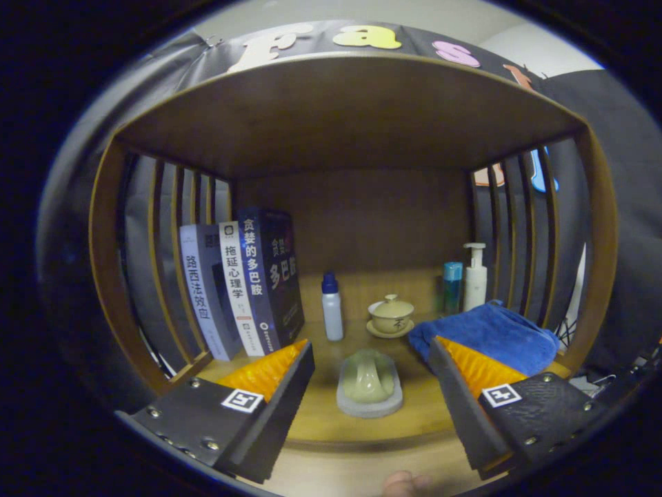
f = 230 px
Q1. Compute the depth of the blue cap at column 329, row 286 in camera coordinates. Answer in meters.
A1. Around 0.369 m.

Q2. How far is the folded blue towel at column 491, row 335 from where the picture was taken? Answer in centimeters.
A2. Around 21.9 cm.

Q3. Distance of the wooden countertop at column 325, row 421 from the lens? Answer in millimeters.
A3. Around 173 mm.

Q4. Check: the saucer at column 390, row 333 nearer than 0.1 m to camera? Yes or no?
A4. No.

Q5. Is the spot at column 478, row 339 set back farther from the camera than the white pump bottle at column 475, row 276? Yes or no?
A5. No.

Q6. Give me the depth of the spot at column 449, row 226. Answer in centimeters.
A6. Around 44.0 cm.

